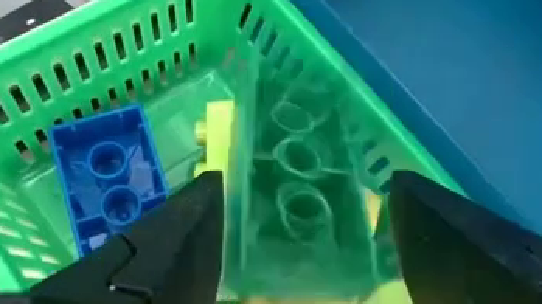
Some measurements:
<question>If the photo were rotated 180 degrees, which side of the blurred green brick at x=297, y=157 would the blue brick at x=107, y=172 be on, right or left?</question>
<answer>right</answer>
<question>In a Ken Burns effect going from the blurred green brick at x=297, y=157 to the blue brick at x=107, y=172, does the view drift right or left?</question>
<answer>left</answer>
